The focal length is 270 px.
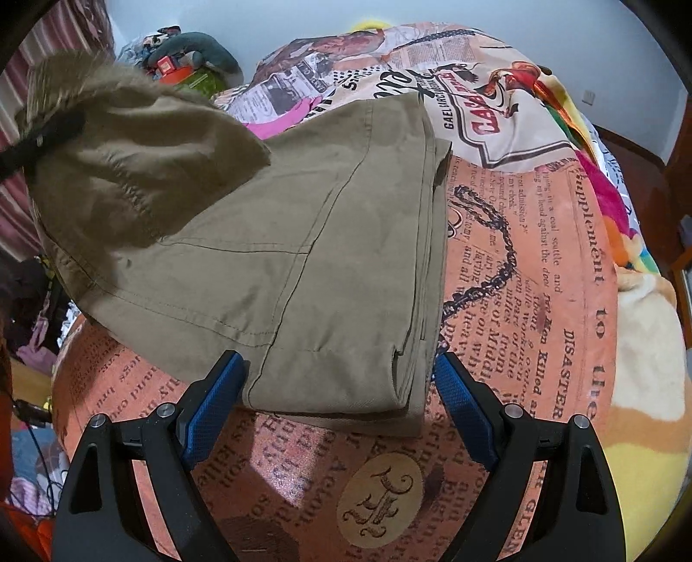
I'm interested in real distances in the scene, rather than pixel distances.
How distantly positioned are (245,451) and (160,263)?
13.4 centimetres

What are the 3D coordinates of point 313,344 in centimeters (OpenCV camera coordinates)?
(-1.1, 2.5, 11.5)

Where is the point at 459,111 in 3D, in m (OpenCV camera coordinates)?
(0.152, -0.221, 0.256)

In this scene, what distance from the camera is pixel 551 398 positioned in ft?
0.368

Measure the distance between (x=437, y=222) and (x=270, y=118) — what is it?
1.695ft

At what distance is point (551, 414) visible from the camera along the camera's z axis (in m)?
0.106

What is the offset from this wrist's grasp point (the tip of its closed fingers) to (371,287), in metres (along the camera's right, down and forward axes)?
(0.016, -0.036, 0.003)

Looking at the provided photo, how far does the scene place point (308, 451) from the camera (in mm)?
87

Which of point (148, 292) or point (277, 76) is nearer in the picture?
point (148, 292)

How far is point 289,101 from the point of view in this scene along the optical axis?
509 mm

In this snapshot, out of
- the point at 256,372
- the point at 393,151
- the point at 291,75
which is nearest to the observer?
the point at 256,372

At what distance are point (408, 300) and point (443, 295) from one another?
28mm

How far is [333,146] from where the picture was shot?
0.230 metres

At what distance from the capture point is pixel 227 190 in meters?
0.197

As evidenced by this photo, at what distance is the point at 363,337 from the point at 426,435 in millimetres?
51

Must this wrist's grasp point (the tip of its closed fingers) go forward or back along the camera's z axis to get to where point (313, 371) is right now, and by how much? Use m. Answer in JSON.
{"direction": "back", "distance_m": 0.023}

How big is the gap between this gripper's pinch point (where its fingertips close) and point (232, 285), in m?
0.069

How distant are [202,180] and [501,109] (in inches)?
15.20

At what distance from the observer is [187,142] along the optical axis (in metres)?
0.165

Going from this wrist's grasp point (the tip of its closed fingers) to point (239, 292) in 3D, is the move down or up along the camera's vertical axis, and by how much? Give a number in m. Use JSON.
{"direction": "up", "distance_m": 0.034}

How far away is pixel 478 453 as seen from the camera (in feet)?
0.207

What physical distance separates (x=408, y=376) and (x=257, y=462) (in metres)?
0.071

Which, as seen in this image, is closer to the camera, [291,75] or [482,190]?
[482,190]

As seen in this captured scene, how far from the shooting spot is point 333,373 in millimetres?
105

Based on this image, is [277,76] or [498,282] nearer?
[498,282]

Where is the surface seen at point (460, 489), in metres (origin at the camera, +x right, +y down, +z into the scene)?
(0.051, 0.084, 0.079)

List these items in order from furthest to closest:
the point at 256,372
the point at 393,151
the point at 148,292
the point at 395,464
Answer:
1. the point at 393,151
2. the point at 148,292
3. the point at 256,372
4. the point at 395,464
